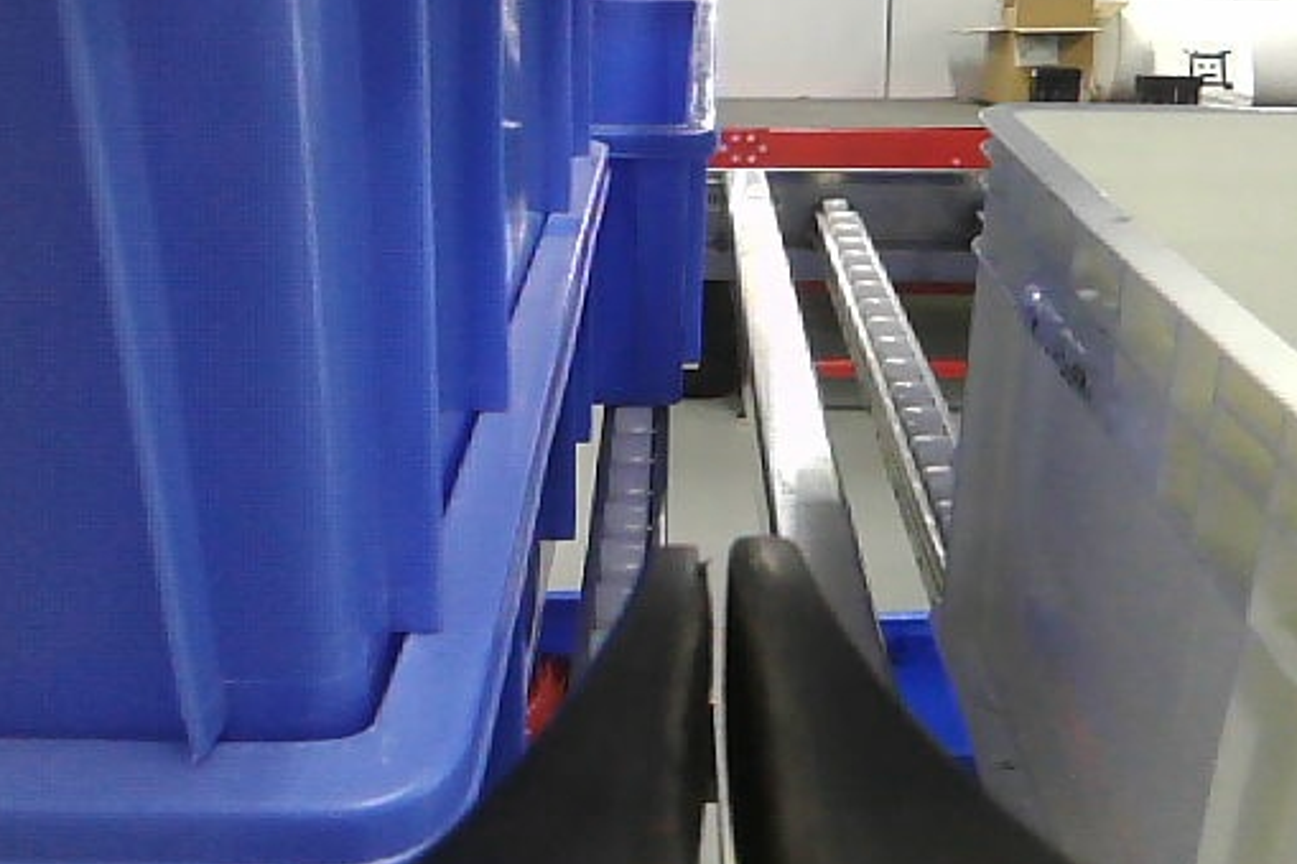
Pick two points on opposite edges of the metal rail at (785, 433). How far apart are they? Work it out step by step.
Physical span ≈ 3.9 cm
Endpoints: (757, 440), (824, 424)
Span in the image = sqrt((824 - 757)^2 + (440 - 424)^2) = 69 px
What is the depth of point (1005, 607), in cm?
44.1
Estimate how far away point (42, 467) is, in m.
0.198
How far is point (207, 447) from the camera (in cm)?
20.4
